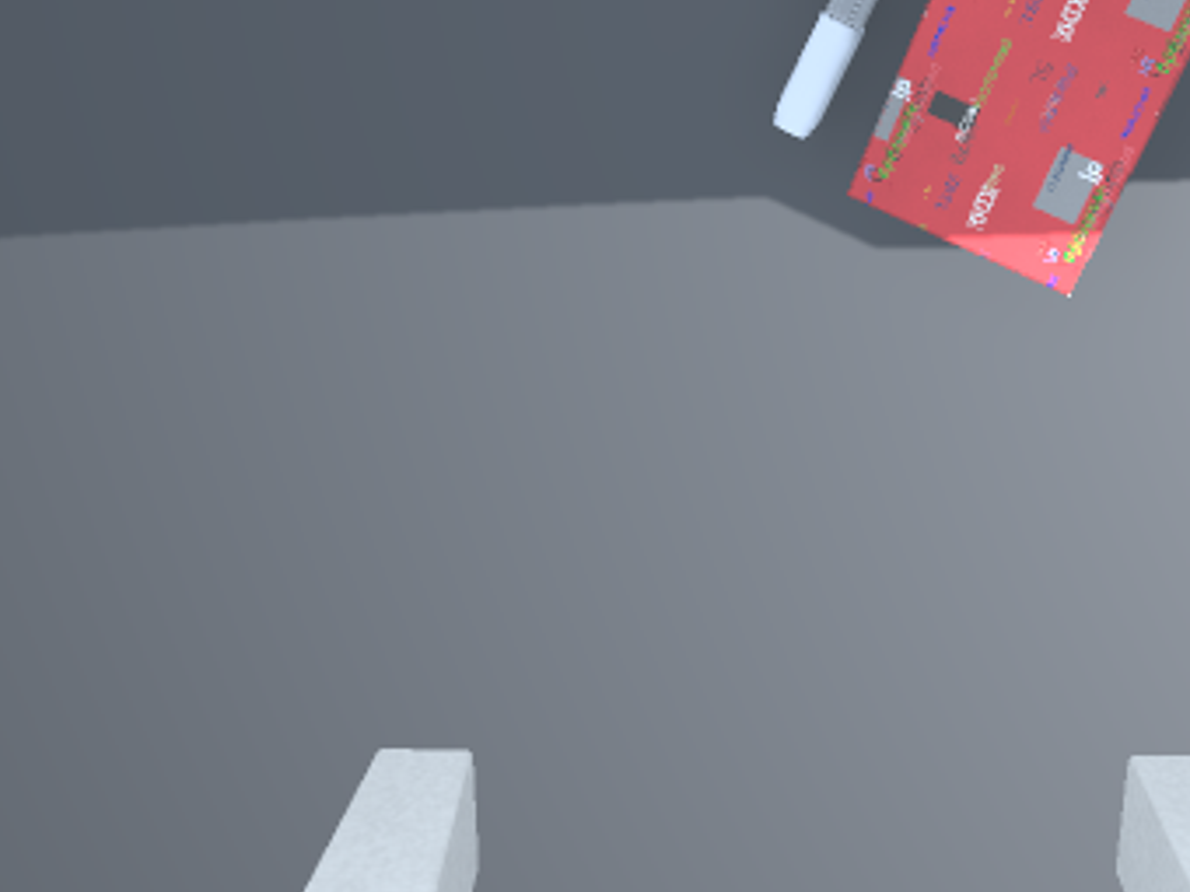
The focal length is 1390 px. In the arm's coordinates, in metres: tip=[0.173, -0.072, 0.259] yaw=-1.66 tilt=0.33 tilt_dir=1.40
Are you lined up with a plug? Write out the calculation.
Plug: pixel (827, 54)
Where the gripper would land: (1054, 243)
Gap right in the picture ~ -0.076 m
Gap up in the picture ~ 0.042 m
Picture right, in the arm's axes = (cos(yaw), sin(yaw)) = (cos(-1.66), sin(-1.66)) = (-0.089, -0.996)
Picture up, in the arm's axes = (-sin(yaw), cos(yaw)) = (0.996, -0.089)
Move = gap right * picture right + gap up * picture up = -0.076 * (-0.089, -0.996) + 0.042 * (0.996, -0.089) = (0.049, 0.072) m
Target = tip + move = (0.173, -0.072) + (0.049, 0.072) = (0.222, 0.000) m
Distance to move = sqrt(0.049**2 + 0.072**2) = 0.087 m
Lined up (within 0.02 m)? 0.087 >= 0.02, so no
